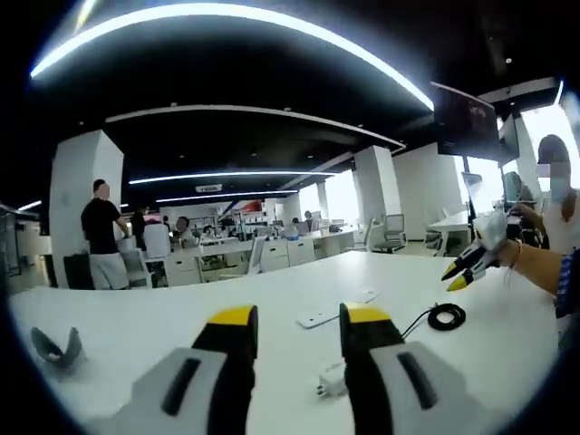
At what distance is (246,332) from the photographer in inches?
3.01

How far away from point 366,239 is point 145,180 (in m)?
5.085

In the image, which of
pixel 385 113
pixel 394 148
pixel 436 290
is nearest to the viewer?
pixel 436 290

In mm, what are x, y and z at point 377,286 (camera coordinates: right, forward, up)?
(284, 586, -240)

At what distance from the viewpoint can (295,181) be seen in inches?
230.08

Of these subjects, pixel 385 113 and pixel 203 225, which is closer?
pixel 385 113

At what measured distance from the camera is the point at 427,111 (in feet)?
9.236

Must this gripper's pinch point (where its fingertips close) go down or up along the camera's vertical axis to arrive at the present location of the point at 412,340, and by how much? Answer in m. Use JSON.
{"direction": "down", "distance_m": 0.191}

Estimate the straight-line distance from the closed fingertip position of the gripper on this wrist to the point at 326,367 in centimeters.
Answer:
25.4

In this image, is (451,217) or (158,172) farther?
(158,172)

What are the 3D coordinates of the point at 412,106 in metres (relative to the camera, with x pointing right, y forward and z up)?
(2.246, 2.693, 2.105)

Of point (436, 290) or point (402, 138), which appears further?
point (402, 138)

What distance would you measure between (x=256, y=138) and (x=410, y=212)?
14.627 feet

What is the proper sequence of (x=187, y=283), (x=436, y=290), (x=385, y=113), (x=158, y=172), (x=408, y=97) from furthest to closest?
(x=158, y=172), (x=385, y=113), (x=408, y=97), (x=187, y=283), (x=436, y=290)

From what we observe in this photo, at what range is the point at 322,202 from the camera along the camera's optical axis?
595.8 centimetres

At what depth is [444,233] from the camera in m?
1.904

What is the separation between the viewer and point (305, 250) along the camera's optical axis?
2673 mm

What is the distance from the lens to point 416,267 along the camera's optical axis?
682 mm

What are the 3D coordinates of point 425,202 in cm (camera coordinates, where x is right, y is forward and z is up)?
(353.8, 432.4, 39.2)

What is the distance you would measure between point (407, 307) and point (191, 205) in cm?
571.9

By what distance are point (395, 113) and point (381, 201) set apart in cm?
214.7

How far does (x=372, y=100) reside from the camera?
2.591m

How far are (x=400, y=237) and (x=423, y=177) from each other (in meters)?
2.415

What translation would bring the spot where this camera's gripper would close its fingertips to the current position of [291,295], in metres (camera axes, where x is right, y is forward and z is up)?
(-0.010, 0.506, -0.225)

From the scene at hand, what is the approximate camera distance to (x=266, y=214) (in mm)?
5436

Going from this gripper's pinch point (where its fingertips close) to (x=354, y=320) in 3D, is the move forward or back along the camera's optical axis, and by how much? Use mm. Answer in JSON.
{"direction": "back", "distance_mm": 40}

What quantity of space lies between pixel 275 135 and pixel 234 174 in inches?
72.66
